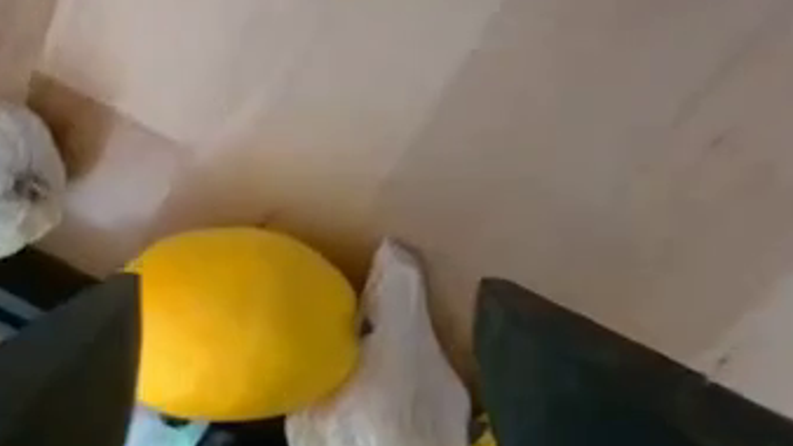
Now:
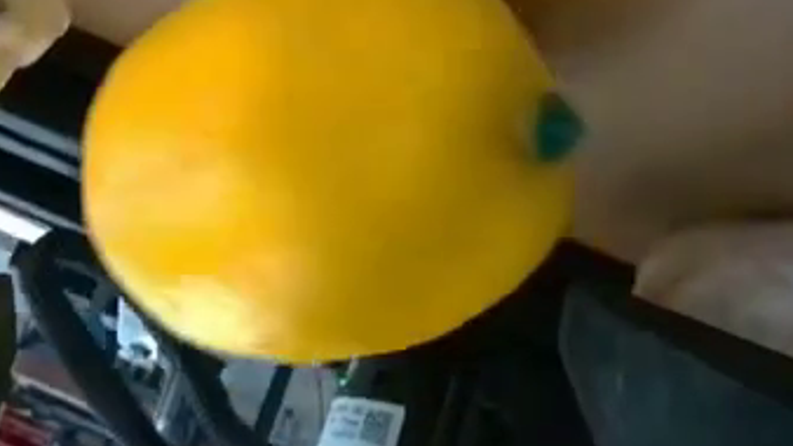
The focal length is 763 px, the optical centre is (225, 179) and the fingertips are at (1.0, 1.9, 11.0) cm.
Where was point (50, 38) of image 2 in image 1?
[50, 225]
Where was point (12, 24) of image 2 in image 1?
[44, 207]
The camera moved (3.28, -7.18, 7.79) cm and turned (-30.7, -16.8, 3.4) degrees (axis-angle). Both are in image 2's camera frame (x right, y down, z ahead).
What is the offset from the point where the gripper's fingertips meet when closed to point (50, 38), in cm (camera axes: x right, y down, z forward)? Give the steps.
Same point in image 1: (50, 225)
Lens distortion: small
With the camera's turn undone = (50, 225) rotated by (30.7, 16.8, -3.4) degrees = (265, -208)
Parallax in y = -208 − 38 = -246 px
Pixels from centre = -208 − 179 = -387 px
Depth = (focal length × move down − pixels from centre × move ahead) ÷ parallax = (763 × (-7.18) − (-387) × 7.79) ÷ (-246) = (-5478.34 − (-3014.73)) ÷ (-246) = -2463.61 ÷ (-246) = 10.0 cm
Right of the camera = (x − centre x) × depth ÷ focal length = (50 − 225) × 10.0 ÷ 763 = -2.3 cm
Down from the camera = (y − centre y) × depth ÷ focal length = (38 − 179) × 10.0 ÷ 763 = -1.8 cm
Offset = (right, down, depth) − fingertips = (-2.3, -1.8, 10.0) − (1.0, 1.9, 11.0) = (-3.3, -3.7, -1.0) cm
Between the fingers? no
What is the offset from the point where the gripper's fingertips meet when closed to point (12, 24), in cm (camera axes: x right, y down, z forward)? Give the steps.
Same point in image 1: (44, 207)
Lens distortion: small
With the camera's turn undone = (44, 207) rotated by (30.7, 16.8, -3.4) degrees = (257, -229)
Parallax in y = -229 − 24 = -253 px
Pixels from centre = -229 − 179 = -408 px
Depth = (focal length × move down − pixels from centre × move ahead) ÷ parallax = (763 × (-7.18) − (-408) × 7.79) ÷ (-253) = (-5478.34 − (-3178.32)) ÷ (-253) = -2300.02 ÷ (-253) = 9.1 cm
Right of the camera = (x − centre x) × depth ÷ focal length = (12 − 225) × 9.1 ÷ 763 = -2.5 cm
Down from the camera = (y − centre y) × depth ÷ focal length = (24 − 179) × 9.1 ÷ 763 = -1.8 cm
Offset = (right, down, depth) − fingertips = (-2.5, -1.8, 9.1) − (1.0, 1.9, 11.0) = (-3.5, -3.7, -1.9) cm
Between the fingers? no
